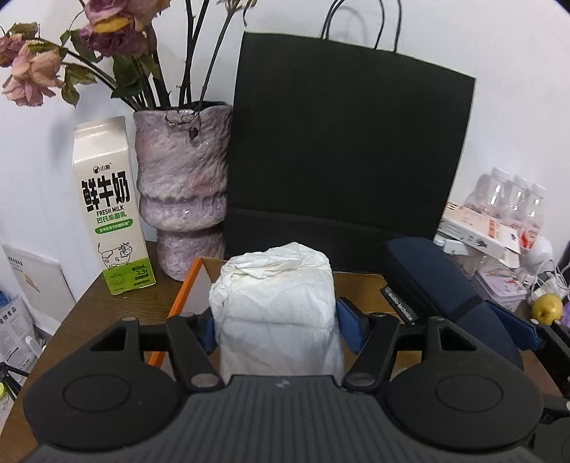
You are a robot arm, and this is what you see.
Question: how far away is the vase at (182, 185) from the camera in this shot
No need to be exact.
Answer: 11 in

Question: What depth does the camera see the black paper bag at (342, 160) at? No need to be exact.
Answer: 10 in

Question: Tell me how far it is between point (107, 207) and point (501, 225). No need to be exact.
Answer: 21 in

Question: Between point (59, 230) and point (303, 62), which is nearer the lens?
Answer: Point (303, 62)

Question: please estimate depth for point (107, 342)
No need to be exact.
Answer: 3 in

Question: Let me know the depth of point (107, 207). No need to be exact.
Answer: 10 in

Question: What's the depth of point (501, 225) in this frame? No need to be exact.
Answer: 12 in

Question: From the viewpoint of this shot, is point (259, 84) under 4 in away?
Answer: No

